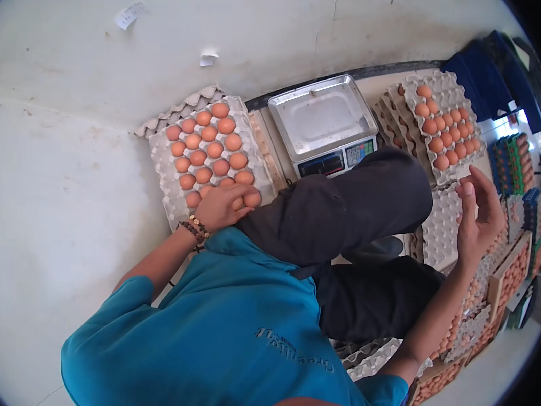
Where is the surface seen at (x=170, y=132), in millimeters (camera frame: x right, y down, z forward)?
(-265, -190, 488)

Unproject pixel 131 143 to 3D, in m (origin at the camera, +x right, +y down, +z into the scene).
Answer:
(-0.424, -0.182, 0.517)

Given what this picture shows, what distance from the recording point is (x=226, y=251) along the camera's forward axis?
16.04 inches

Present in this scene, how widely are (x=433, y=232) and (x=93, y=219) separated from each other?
100.3 centimetres

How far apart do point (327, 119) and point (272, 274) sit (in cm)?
52.7

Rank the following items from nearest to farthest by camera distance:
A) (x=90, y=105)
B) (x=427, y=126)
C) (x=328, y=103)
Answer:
(x=90, y=105), (x=427, y=126), (x=328, y=103)

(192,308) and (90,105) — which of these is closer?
(192,308)

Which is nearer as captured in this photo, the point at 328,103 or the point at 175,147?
the point at 175,147

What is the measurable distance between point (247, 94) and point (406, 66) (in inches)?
29.16

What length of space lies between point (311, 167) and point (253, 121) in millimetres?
257

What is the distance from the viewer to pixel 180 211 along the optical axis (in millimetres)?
519

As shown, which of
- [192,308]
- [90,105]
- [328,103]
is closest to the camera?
[192,308]

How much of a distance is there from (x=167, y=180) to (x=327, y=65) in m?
0.626

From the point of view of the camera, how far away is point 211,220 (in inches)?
15.48

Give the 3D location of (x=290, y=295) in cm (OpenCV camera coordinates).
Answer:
(3.8, 15.8, 33.2)

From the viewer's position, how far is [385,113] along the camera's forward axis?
0.553 metres

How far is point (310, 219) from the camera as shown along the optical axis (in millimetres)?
335

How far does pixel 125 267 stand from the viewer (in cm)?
37.5

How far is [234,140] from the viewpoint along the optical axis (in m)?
0.479

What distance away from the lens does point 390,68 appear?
25.35 inches

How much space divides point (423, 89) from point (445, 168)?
0.221 m

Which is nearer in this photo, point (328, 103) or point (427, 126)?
point (427, 126)

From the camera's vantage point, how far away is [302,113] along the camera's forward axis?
2.109 ft
